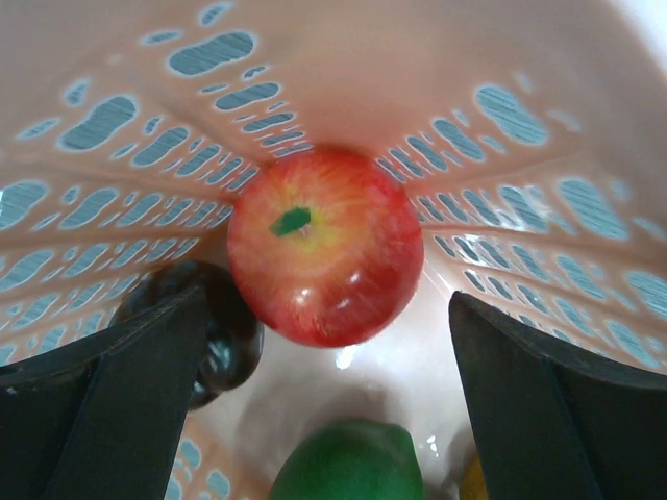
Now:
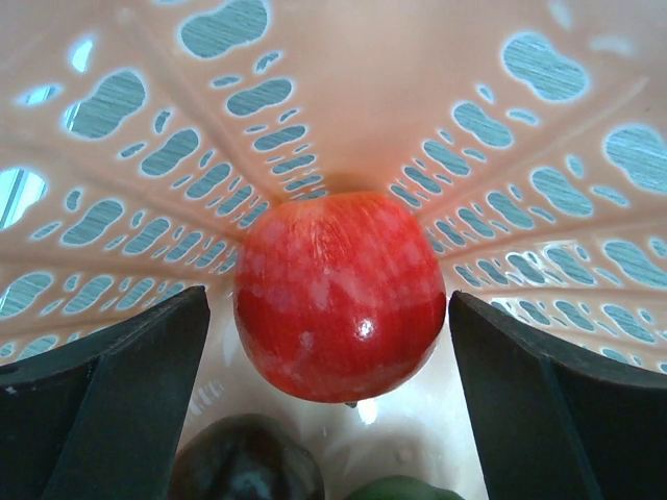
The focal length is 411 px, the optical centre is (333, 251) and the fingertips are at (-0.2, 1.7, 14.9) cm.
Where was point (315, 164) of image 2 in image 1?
[303, 137]
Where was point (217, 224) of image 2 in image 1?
[207, 191]
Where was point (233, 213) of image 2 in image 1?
[223, 179]
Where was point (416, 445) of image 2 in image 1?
[383, 389]
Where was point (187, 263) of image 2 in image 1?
[178, 223]
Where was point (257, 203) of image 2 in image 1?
[247, 169]
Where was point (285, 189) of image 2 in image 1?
[274, 155]
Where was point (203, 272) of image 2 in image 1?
[194, 228]
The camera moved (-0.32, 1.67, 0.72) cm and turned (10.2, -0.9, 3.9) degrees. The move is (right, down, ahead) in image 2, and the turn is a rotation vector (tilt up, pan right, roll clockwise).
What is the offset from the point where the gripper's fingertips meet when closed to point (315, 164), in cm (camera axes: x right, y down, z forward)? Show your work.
In image 1: (303, 137)
Lens distortion: small
With the camera's turn undone = (303, 137) rotated by (-10.2, 0.9, -3.9) degrees = (305, 215)
Shift in y = 215 - 164 = 51 px
Pixels from centre = 215 - 251 = -36 px
Depth = (focal length × move down - pixels from centre × move ahead) / shift = (411 × 1.67 - (-36) × 0.72) / 51 = (686.37 - (-25.92)) / 51 = 712.29 / 51 = 14.0 cm
Right of the camera = (x - centre x) × depth / focal length = (315 - 333) × 14.0 / 411 = -0.6 cm
Down from the camera = (y - centre y) × depth / focal length = (164 - 251) × 14.0 / 411 = -3.0 cm
From the fingertips = (right, down, depth) - fingertips = (-0.6, -3.0, 14.0) - (-0.2, 1.7, 14.9) = (-0.4, -4.7, -0.9) cm
Would closing now pinch that exact spot? no
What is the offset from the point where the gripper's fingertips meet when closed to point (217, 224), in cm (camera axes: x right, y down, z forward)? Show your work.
In image 1: (207, 191)
Lens distortion: small
With the camera's turn undone = (207, 191) rotated by (-10.2, 0.9, -3.9) degrees = (214, 273)
Shift in y = 273 - 224 = 49 px
Pixels from centre = 273 - 251 = 22 px
Depth = (focal length × move down - pixels from centre × move ahead) / shift = (411 × 1.67 - 22 × 0.72) / 49 = (686.37 - 15.84) / 49 = 670.53 / 49 = 13.7 cm
Right of the camera = (x - centre x) × depth / focal length = (217 - 333) × 13.7 / 411 = -3.9 cm
Down from the camera = (y - centre y) × depth / focal length = (224 - 251) × 13.7 / 411 = -0.9 cm
From the fingertips = (right, down, depth) - fingertips = (-3.9, -0.9, 13.7) - (-0.2, 1.7, 14.9) = (-3.7, -2.6, -1.2) cm
Would closing now pinch that exact spot? no
